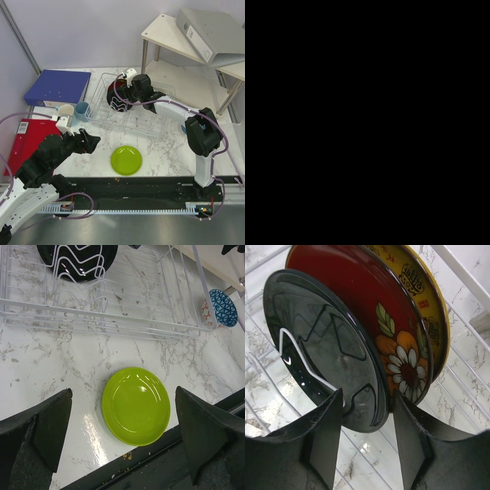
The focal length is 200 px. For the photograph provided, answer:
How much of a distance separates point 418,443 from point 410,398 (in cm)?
8.6

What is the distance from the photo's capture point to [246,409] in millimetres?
231

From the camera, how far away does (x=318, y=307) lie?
0.13 meters

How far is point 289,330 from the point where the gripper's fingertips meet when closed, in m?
0.08

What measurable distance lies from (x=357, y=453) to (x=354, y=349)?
151 millimetres

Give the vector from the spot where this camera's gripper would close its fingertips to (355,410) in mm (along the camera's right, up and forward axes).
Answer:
(-11, -16, 20)

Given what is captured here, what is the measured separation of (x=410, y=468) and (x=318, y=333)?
0.368 feet

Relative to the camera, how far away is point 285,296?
0.473 feet

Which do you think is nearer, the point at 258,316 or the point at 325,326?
the point at 325,326

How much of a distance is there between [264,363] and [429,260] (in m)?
0.26

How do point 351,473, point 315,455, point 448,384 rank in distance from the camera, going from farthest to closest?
point 448,384
point 351,473
point 315,455

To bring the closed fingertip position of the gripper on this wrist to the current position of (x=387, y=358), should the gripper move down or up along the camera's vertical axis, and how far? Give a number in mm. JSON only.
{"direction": "up", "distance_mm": 28}

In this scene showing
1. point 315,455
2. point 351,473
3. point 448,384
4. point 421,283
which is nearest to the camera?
point 315,455

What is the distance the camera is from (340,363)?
0.509ft

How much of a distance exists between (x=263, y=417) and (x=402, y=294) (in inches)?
8.21

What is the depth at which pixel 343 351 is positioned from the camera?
14.7 centimetres

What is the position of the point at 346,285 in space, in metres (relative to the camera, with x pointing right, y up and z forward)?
(-0.014, 0.054, 0.132)

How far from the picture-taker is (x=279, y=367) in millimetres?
240

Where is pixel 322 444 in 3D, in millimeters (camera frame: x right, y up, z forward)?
(-18, -31, 80)

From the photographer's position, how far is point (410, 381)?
147 millimetres

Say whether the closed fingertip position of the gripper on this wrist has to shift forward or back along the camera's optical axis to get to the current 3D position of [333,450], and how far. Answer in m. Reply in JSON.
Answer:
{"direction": "back", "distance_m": 0.046}

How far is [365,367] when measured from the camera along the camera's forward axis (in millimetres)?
135

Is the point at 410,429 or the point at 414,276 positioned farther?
the point at 414,276

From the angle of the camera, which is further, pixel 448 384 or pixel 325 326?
pixel 448 384

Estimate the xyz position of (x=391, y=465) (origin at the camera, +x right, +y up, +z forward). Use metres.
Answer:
(0.029, -0.118, 0.237)

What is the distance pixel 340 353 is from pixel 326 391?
0.06 meters

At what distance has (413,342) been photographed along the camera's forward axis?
0.13 meters
